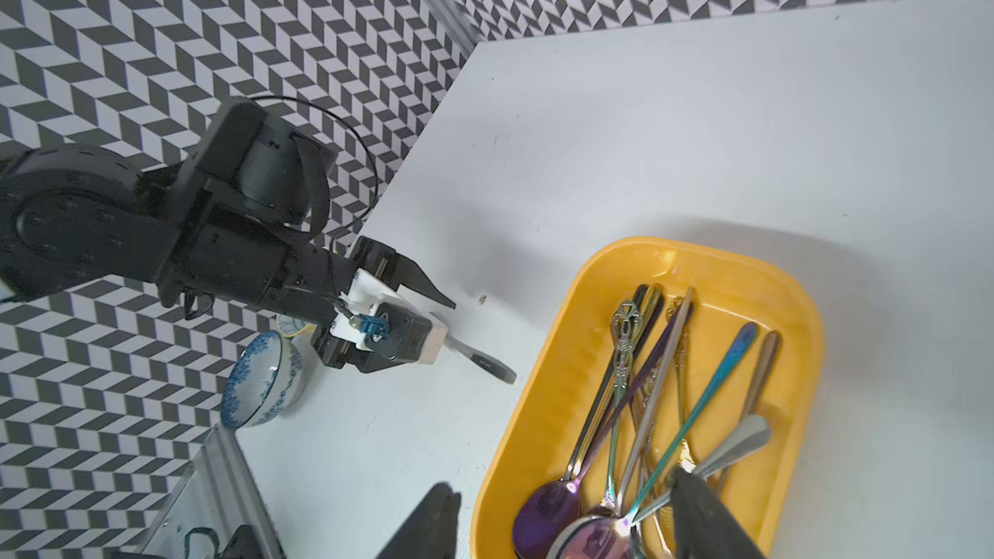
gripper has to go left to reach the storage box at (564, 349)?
No.
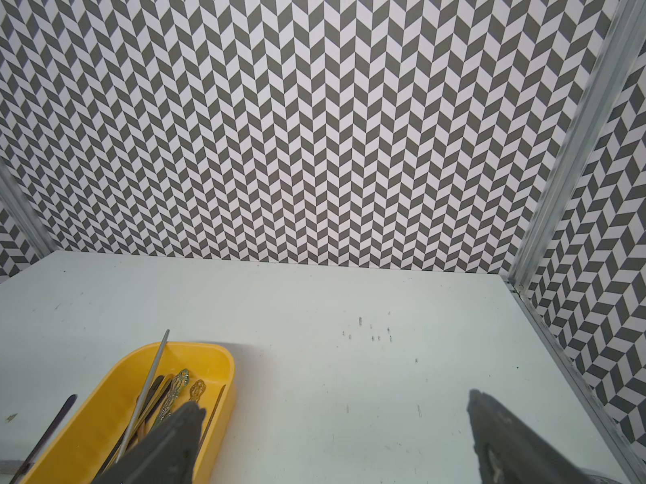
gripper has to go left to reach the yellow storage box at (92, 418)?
Yes.
